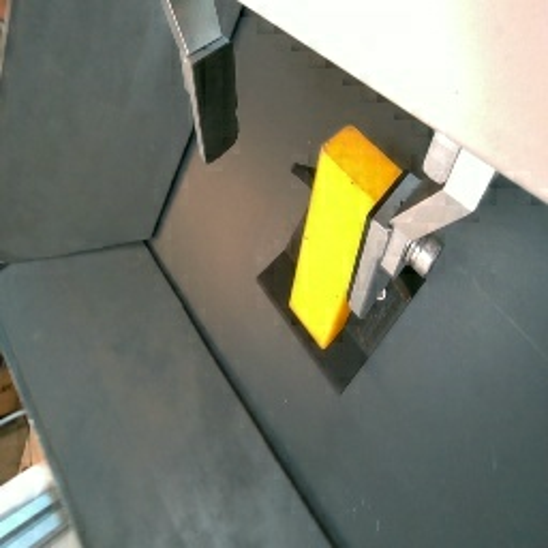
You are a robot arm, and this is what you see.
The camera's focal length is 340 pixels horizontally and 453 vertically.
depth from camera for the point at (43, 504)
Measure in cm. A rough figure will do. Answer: That's 41 cm.
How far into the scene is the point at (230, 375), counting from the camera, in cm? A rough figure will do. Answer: Its depth is about 43 cm.
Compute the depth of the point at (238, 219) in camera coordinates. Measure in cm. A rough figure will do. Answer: It's roughly 40 cm from the lens.
